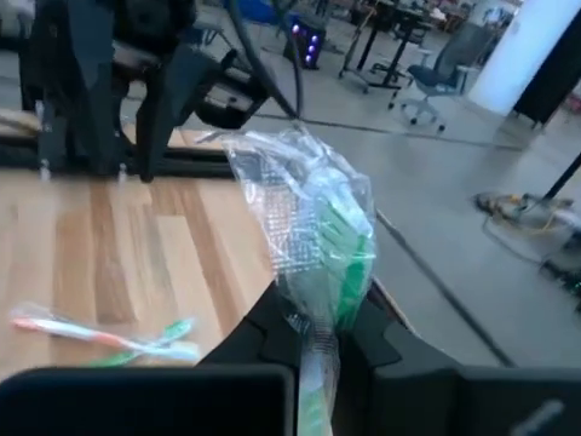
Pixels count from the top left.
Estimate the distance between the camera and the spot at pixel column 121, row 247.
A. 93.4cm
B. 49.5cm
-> B
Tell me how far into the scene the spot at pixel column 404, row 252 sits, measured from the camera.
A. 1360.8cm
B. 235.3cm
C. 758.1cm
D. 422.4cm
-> B
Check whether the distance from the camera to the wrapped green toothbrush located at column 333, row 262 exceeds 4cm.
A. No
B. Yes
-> B
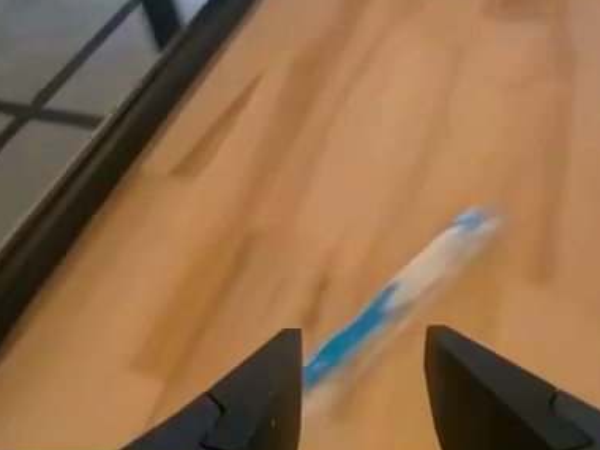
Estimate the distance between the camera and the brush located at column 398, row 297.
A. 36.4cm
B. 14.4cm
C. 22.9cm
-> C
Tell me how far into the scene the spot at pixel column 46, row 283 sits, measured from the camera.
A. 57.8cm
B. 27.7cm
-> B
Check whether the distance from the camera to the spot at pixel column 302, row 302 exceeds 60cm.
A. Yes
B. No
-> B
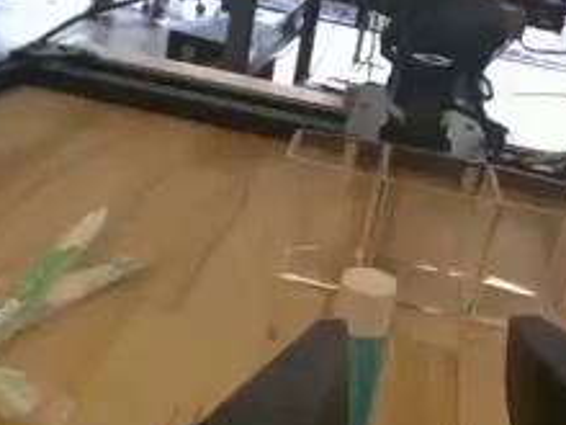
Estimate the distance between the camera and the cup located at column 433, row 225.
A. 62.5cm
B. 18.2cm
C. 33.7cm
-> A
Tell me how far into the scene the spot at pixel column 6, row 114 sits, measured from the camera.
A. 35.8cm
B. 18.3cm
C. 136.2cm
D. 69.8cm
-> D
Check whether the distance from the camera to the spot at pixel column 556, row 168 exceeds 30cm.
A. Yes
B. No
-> A
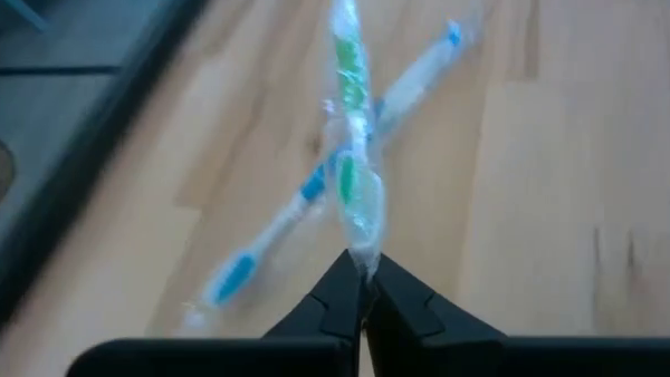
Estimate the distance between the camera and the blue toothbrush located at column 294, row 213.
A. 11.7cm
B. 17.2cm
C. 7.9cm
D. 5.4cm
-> B
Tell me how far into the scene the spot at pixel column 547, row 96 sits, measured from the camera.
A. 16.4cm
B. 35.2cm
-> A
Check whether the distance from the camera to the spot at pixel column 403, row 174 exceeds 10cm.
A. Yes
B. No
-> A
